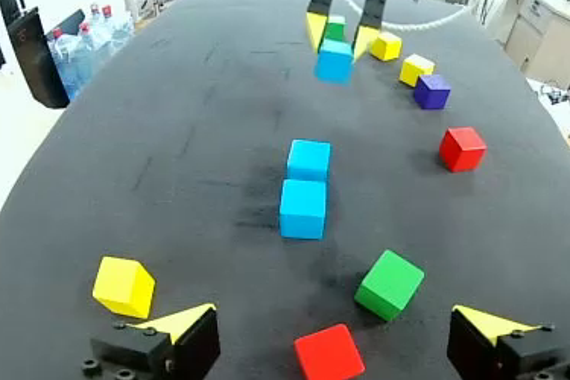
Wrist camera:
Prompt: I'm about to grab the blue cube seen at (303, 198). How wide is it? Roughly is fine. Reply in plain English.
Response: Around 1 inch, I'd say.

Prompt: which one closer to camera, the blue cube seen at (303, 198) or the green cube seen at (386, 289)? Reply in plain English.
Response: The green cube is closer.

